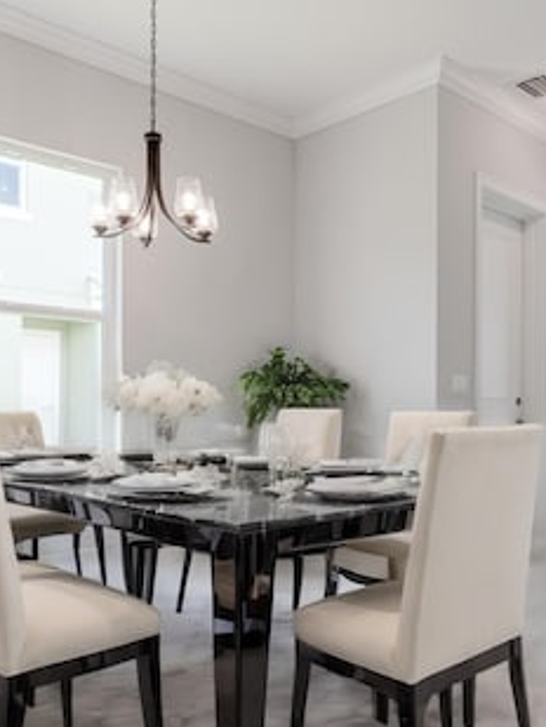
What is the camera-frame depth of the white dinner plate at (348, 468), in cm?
240.1
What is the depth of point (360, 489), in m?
1.873
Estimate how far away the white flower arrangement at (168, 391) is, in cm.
223.6
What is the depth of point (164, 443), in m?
2.383
